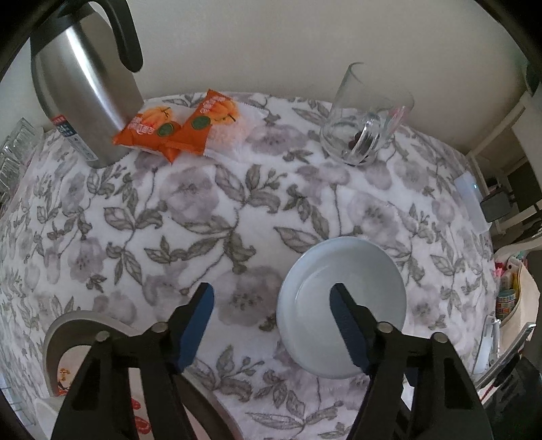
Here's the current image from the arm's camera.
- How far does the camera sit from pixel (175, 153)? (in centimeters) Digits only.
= 21.3
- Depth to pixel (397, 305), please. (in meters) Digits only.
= 0.149
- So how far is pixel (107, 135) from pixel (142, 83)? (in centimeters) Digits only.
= 16.2
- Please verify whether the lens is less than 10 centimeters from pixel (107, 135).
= No
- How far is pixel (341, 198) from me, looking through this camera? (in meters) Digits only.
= 0.223
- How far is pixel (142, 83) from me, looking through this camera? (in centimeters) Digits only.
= 24.6
